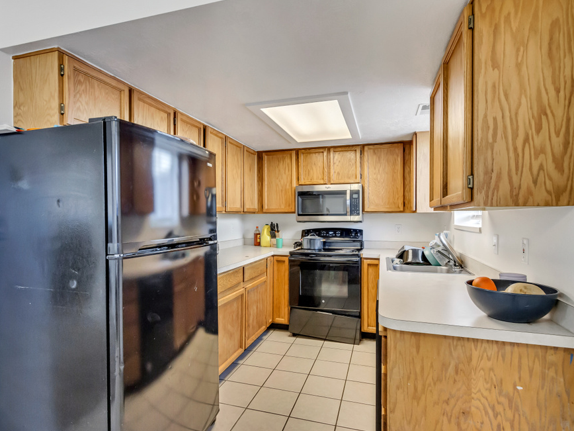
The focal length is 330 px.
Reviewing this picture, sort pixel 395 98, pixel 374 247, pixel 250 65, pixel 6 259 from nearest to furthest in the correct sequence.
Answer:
pixel 6 259 < pixel 250 65 < pixel 395 98 < pixel 374 247

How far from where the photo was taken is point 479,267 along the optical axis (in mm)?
2121

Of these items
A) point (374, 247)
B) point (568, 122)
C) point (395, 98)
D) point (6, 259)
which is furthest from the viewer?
point (374, 247)

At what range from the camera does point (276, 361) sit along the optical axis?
2.79m

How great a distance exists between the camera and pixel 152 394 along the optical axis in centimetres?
140

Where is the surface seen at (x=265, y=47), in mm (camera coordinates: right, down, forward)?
(-102, -779, 1536)

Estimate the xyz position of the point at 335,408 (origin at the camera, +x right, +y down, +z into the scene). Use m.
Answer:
(0.31, 1.25, 2.14)

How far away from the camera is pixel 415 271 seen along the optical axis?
7.75ft

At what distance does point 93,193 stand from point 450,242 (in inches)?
116

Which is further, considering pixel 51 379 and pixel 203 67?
pixel 203 67

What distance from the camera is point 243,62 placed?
168 centimetres

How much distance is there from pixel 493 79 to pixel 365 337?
9.04ft

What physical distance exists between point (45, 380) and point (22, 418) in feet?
0.83

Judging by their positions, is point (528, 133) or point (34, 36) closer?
point (528, 133)

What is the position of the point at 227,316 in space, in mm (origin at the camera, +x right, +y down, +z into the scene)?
(-464, 787, 2551)

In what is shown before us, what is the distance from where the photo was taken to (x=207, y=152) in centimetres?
188

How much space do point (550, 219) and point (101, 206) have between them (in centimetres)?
172

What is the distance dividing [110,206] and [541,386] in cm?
163

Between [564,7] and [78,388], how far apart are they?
226cm

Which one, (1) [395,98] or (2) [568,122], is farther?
(1) [395,98]

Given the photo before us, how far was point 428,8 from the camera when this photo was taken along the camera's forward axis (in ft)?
4.18

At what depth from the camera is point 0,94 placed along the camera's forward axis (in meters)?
1.52

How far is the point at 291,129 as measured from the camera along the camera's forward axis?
127 inches
